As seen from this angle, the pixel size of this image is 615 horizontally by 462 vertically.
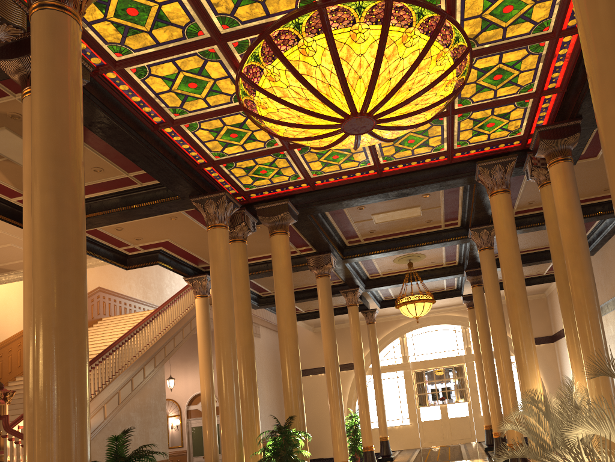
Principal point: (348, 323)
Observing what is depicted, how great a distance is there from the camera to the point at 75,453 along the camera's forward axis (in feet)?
11.5

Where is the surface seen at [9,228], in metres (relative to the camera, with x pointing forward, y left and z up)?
(10.16, 6.63, 1.86)

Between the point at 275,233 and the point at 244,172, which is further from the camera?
the point at 275,233

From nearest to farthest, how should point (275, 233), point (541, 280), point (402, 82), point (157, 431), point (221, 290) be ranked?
1. point (402, 82)
2. point (221, 290)
3. point (275, 233)
4. point (157, 431)
5. point (541, 280)

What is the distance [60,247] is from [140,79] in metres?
3.43

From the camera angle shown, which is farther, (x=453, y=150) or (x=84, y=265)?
(x=453, y=150)

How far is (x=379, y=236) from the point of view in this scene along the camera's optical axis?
42.5 feet

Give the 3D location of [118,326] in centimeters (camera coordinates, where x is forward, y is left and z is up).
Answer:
(1725, 760, -7)

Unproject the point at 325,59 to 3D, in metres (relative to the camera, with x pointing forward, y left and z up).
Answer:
(5.68, 0.29, 2.87)

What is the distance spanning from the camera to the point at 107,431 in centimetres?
1220

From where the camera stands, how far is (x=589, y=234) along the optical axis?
14.9 metres

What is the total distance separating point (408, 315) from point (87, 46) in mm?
10725

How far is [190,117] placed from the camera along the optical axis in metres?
7.02

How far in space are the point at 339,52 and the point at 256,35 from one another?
94cm

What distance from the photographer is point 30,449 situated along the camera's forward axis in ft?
14.4

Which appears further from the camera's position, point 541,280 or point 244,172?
point 541,280

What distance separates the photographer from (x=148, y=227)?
10.7 meters

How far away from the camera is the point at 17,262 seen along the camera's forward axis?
12.0 m

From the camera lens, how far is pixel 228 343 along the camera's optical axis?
8.48 metres

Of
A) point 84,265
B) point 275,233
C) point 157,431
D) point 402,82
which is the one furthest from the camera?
point 157,431

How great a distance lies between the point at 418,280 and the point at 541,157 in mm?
8403

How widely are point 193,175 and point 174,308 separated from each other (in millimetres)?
8382

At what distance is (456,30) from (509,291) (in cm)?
413
